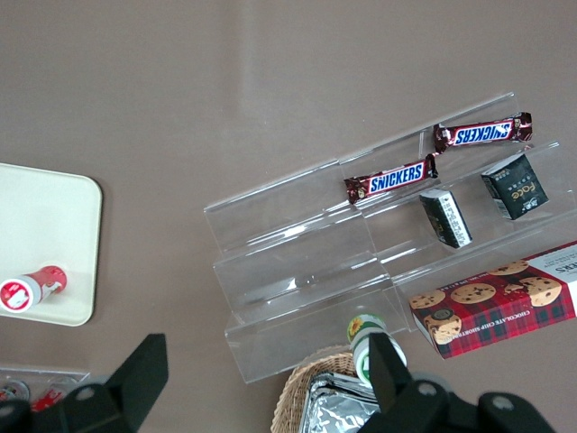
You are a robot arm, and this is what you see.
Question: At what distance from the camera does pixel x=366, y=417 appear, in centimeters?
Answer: About 52.8 cm from the camera.

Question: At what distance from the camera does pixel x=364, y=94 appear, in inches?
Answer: Close to 22.3 in.

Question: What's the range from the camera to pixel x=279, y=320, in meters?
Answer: The camera is 0.523 m from pixel x=279, y=320.

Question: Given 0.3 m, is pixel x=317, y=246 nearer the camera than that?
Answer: No

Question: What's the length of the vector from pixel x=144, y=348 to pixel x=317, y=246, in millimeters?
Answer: It comes to 438 mm.

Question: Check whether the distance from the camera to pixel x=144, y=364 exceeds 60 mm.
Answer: Yes

